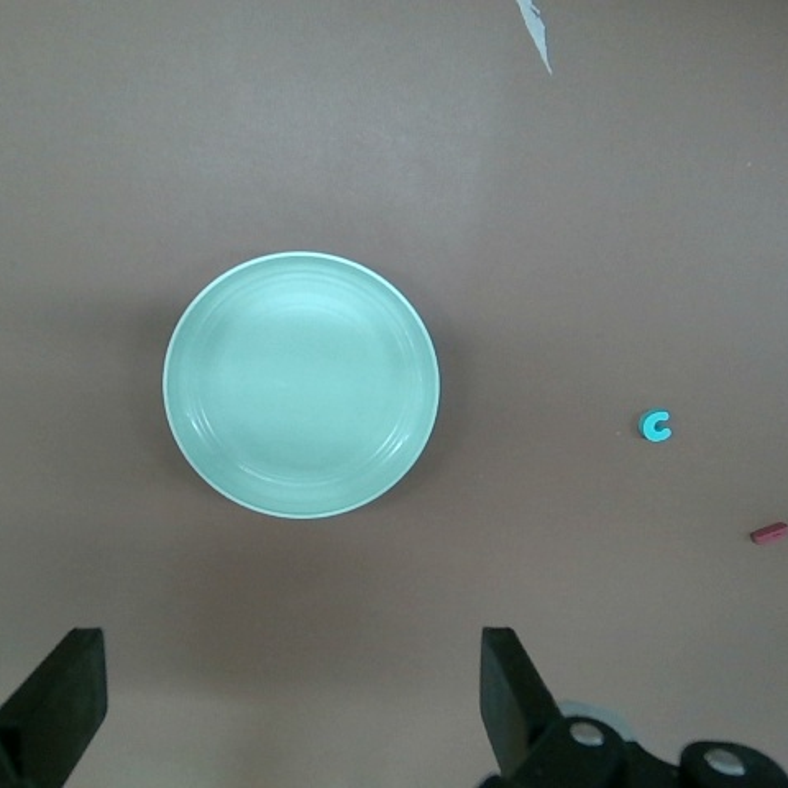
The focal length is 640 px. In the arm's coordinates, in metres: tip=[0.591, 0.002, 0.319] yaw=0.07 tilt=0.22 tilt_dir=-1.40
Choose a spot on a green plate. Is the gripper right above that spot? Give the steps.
Green plate: pixel (302, 373)
Where the gripper would land: (310, 356)
Offset right in the image ≈ -0.006 m
Offset up in the image ≈ -0.013 m
Image right, in the arm's axes = (cos(yaw), sin(yaw)) = (cos(0.07), sin(0.07)) = (0.998, 0.070)
Image up, in the arm's axes = (-sin(yaw), cos(yaw)) = (-0.070, 0.998)
Move = offset right × image right + offset up × image up = -0.006 × (0.998, 0.070) + (-0.013) × (-0.070, 0.998) = (-0.005, -0.013) m
Goal = tip + move = (0.591, 0.002) + (-0.005, -0.013) = (0.586, -0.011) m
Length of the move = √((-0.005)² + (-0.013)²) = 0.014 m
Lined up (within 0.02 m)? 0.014 < 0.02, so yes
